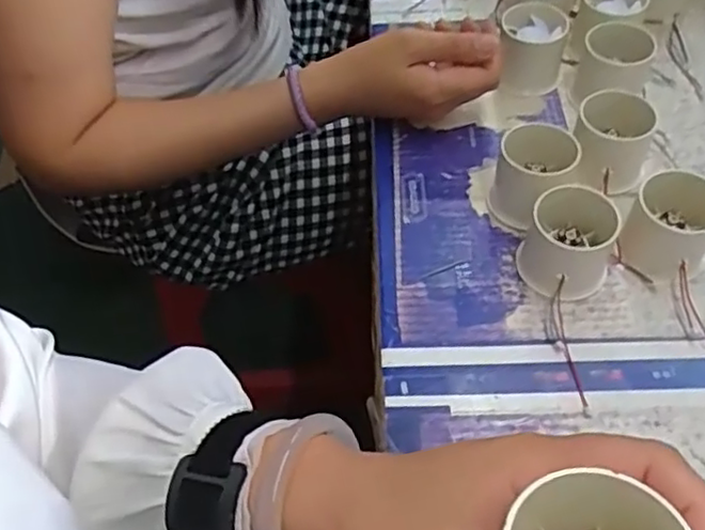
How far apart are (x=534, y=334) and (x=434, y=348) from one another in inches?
2.47

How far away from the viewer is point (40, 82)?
18.67 inches

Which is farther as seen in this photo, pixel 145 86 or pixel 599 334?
pixel 145 86

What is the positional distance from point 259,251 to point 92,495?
16.09 inches

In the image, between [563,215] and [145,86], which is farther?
[145,86]

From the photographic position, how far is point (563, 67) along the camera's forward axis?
54.7 cm

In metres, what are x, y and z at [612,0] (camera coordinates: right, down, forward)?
(0.209, -0.213, 0.549)

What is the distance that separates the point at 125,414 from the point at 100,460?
0.022m

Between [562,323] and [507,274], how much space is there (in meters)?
0.048

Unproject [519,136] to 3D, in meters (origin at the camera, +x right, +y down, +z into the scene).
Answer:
(0.112, -0.087, 0.459)

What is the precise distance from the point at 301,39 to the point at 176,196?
241mm

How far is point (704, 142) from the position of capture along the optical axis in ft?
1.667

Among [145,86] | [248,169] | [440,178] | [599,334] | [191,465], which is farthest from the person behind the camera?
[248,169]

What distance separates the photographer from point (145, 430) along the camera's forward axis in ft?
0.995

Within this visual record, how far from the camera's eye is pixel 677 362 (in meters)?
0.403

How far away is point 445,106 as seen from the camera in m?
0.496

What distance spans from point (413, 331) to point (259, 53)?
0.368m

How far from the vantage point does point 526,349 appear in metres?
0.415

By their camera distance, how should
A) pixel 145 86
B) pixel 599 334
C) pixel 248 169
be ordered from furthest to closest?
pixel 248 169
pixel 145 86
pixel 599 334

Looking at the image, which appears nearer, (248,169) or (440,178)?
(440,178)

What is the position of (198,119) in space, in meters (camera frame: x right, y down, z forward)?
(-0.116, -0.110, 0.513)

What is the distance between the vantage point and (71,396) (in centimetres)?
33.7

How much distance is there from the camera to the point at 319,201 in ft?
2.223
